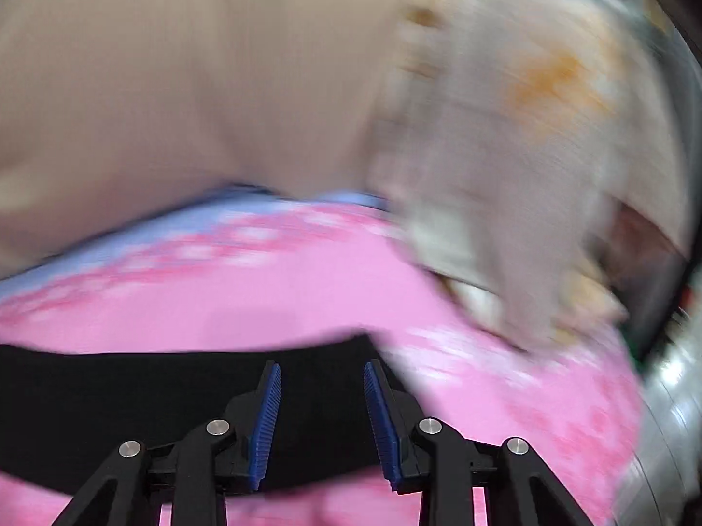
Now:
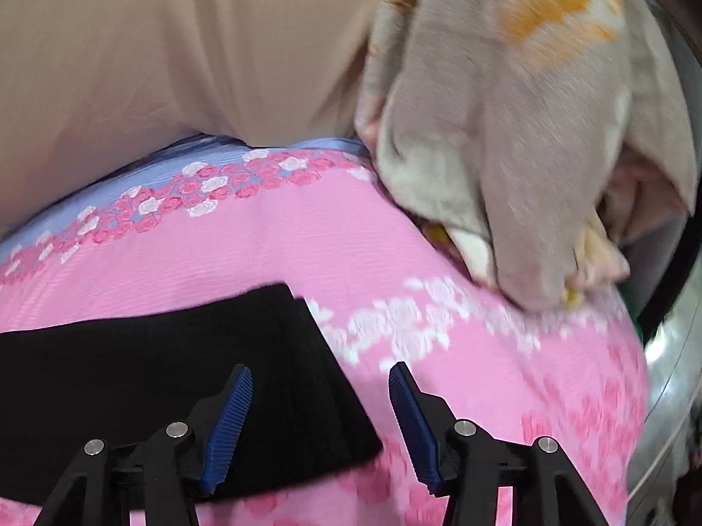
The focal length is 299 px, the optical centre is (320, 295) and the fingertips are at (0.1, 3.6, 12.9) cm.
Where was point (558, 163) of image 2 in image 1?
[547, 226]
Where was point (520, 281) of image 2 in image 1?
[516, 325]
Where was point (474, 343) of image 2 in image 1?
[468, 378]
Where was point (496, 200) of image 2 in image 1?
[497, 257]
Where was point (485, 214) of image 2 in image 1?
[489, 269]
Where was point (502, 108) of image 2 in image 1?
[500, 173]
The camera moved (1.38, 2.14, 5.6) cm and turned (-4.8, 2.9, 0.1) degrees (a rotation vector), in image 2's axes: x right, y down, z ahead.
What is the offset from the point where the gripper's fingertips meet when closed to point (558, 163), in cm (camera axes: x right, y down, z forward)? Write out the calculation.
Match in image 1: (547, 226)
Lens distortion: too large to triangulate
Depth by eye ≈ 15.9 cm
Right of the camera ≈ 18.5 cm
Down from the camera ≈ -10.3 cm
From the fingertips = (right, down, depth) − fingertips = (18.5, -10.3, 15.9) − (0.1, 3.6, 12.9) = (18.4, -13.9, 3.0) cm
If I closed now, would that point be between the fingertips? no
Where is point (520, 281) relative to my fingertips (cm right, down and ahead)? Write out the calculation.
Match in image 1: (516, 325)
Lens distortion: too large to triangulate
Depth by eye ≈ 23.3 cm
Right of the camera ≈ 18.6 cm
Down from the camera ≈ -1.4 cm
From the fingertips = (right, down, depth) − fingertips = (18.6, -1.4, 23.3) − (0.1, 3.6, 12.9) = (18.5, -5.0, 10.4) cm
If I closed now, would that point be between the fingertips? no
